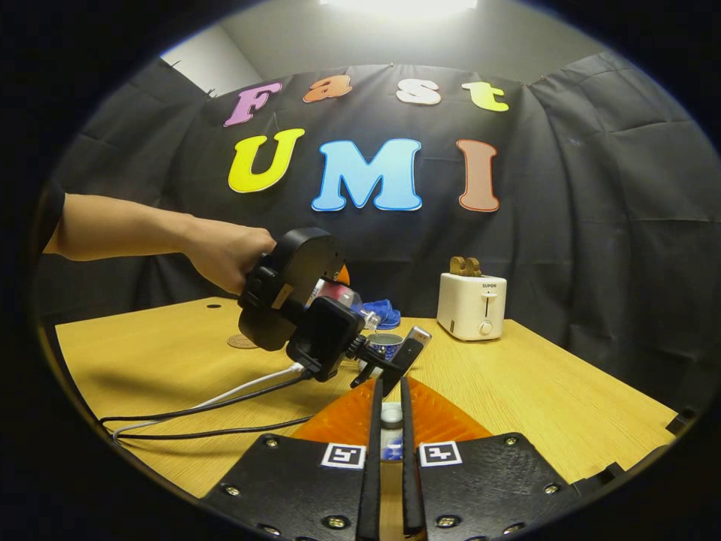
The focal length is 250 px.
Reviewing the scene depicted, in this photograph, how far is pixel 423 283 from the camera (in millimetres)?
725

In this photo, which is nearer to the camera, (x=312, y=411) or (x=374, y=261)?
(x=312, y=411)

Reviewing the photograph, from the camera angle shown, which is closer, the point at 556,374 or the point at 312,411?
the point at 312,411

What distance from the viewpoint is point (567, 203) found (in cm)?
57.2

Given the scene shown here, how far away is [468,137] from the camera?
2.240 feet

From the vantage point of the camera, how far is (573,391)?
7.76 inches

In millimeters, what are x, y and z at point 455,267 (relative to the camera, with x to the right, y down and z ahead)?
(251, -9, 603)

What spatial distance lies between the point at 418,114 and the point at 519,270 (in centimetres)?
74.7

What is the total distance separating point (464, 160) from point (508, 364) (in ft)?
2.35

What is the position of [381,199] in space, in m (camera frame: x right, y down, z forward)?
(0.060, -0.250, 0.717)

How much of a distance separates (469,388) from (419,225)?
0.56 m

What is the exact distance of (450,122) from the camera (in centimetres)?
69.2

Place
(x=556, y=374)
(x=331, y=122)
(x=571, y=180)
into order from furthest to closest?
1. (x=331, y=122)
2. (x=571, y=180)
3. (x=556, y=374)

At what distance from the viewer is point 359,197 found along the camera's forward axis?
0.72m

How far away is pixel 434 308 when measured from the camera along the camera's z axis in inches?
28.64

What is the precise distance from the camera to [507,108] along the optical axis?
65.7cm

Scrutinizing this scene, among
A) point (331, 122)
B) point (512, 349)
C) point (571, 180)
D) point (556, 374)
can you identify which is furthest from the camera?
point (331, 122)

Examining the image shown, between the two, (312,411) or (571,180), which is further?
(571,180)

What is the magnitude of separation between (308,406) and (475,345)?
38.8 centimetres

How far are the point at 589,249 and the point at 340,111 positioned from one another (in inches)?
41.24

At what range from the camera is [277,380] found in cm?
30.7

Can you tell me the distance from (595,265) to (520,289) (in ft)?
0.94

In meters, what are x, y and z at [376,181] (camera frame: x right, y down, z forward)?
(0.045, -0.322, 0.719)
